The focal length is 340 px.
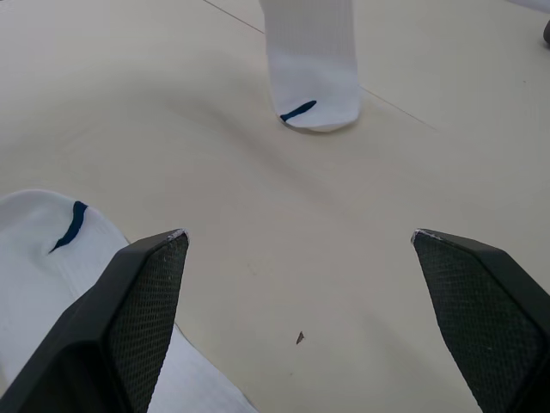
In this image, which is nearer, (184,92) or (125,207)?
(125,207)

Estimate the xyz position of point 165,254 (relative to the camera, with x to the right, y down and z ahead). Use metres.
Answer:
(-0.027, 0.013, 0.086)

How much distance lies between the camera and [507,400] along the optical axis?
6.4 centimetres

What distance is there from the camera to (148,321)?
0.072 meters

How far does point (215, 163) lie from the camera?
272 millimetres

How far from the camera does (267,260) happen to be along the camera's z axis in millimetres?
213

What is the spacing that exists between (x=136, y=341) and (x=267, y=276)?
0.142m

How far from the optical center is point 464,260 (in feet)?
0.255

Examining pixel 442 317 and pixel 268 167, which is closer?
pixel 442 317

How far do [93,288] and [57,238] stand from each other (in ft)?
0.623

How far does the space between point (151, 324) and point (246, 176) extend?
0.194 metres

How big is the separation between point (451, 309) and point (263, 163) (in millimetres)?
206

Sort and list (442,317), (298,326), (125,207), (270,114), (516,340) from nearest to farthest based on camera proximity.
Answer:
(516,340)
(442,317)
(298,326)
(125,207)
(270,114)

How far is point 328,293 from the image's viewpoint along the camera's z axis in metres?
0.195

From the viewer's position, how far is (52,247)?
0.714ft

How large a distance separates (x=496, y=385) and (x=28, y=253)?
0.251m

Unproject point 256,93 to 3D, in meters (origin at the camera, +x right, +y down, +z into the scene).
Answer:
(-0.017, -0.111, 0.336)

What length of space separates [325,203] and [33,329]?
0.631 feet

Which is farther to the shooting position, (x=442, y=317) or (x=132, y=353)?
(x=442, y=317)

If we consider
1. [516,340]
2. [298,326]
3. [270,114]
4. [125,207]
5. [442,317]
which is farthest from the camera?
[270,114]

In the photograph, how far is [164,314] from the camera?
0.269 feet

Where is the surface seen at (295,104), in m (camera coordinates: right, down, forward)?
(0.021, -0.095, 0.321)

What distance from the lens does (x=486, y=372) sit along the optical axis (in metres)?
0.069
